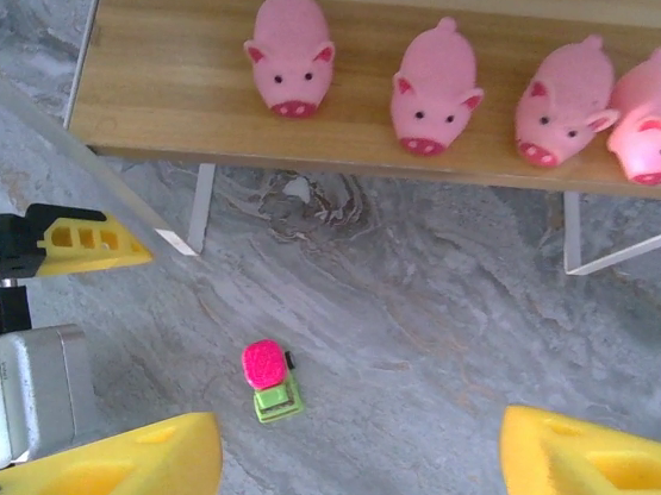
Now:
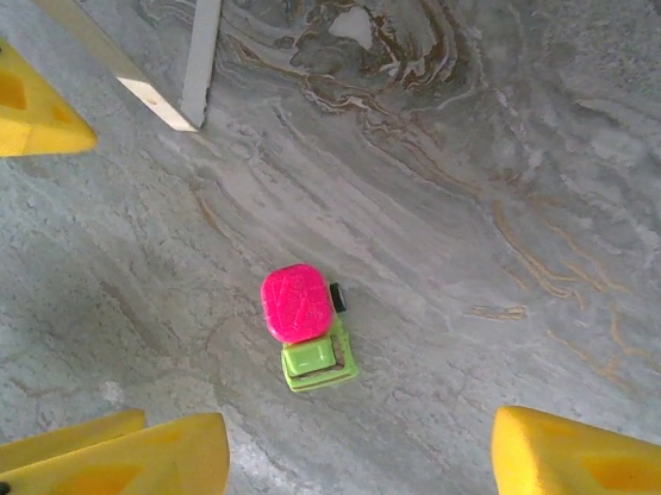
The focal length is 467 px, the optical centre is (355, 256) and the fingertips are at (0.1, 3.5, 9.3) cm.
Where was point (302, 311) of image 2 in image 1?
[268, 368]
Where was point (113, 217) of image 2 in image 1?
[140, 311]
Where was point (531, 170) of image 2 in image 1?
[409, 276]
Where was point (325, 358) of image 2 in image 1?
[282, 398]
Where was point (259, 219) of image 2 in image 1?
[238, 311]
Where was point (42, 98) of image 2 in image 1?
[126, 241]
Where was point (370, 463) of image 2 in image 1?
[312, 469]
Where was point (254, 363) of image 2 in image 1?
[235, 406]
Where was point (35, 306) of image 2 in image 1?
[83, 373]
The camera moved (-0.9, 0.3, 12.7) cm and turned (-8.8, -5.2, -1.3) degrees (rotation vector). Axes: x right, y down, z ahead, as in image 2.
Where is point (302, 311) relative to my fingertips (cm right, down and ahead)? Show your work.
Same point in image 1: (268, 368)
Lens distortion: small
Without the rotation = (268, 368) rotated by (8.8, 5.2, 1.3) degrees = (311, 292)
Disparity in y = 292 - 311 = -19 px
Pixels from centre = 292 - 256 = 36 px
Depth = (focal length * move down - pixels from centre * move ahead) / disparity = (467 * 0.3 - 36 * 12.7) / (-19) = (140.1 - 457.2) / (-19) = -317.1 / (-19) = 16.7 cm
Right of the camera = (x - centre x) * depth / focal length = (302 - 355) * 16.7 / 467 = -1.9 cm
Down from the camera = (y - centre y) * depth / focal length = (311 - 256) * 16.7 / 467 = 2.0 cm
Offset = (right, down, depth) - fingertips = (-1.9, 2.0, 16.7) - (0.1, 3.5, 9.3) = (-2.0, -1.5, 7.4) cm
If I closed now, would that point be between the fingertips? no
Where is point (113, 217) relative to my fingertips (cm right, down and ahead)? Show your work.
Same point in image 1: (140, 311)
Lens distortion: small
Without the rotation = (140, 311) rotated by (8.8, 5.2, 1.3) degrees = (190, 234)
Disparity in x = 190 - 113 = 77 px
Pixels from centre = 190 - 355 = -165 px
Depth = (focal length * move right - pixels from centre * move ahead) / disparity = (467 * (-0.9) - (-165) * 12.7) / 77 = (-420.3 - (-2095.5)) / 77 = 1675.2 / 77 = 21.8 cm
Right of the camera = (x - centre x) * depth / focal length = (113 - 355) * 21.8 / 467 = -11.3 cm
Down from the camera = (y - centre y) * depth / focal length = (217 - 256) * 21.8 / 467 = -1.8 cm
Offset = (right, down, depth) - fingertips = (-11.3, -1.8, 21.8) - (0.1, 3.5, 9.3) = (-11.4, -5.3, 12.5) cm
If I closed now, would that point be between the fingertips? no
